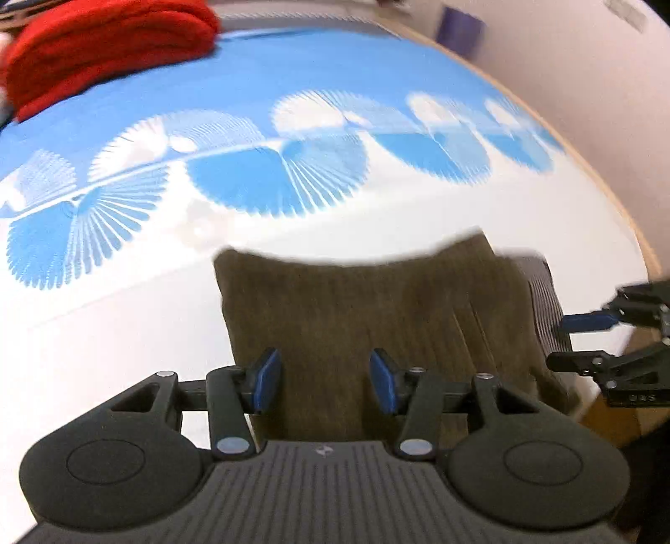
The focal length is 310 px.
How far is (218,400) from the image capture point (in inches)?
3.21

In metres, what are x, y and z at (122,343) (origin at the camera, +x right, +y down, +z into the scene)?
(-0.185, 0.057, 0.235)

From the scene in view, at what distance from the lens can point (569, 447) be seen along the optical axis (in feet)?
0.156

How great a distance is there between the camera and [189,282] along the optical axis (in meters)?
0.281

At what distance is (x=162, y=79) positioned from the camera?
1.656ft

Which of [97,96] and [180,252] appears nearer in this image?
[180,252]

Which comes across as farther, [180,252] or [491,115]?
[491,115]

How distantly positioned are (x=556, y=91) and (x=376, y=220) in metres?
1.157

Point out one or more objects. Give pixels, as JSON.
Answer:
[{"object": "brown pants", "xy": [368, 318]}, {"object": "red folded garment", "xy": [104, 55]}]

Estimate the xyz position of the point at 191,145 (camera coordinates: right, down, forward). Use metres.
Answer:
(-0.195, -0.195, 0.390)

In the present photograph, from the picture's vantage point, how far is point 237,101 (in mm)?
472

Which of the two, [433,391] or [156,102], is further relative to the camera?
[156,102]

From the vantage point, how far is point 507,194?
1.504ft

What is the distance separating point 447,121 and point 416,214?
13.41 inches

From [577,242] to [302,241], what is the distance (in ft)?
1.656

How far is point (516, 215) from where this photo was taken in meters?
0.433

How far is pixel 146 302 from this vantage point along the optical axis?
0.260 metres
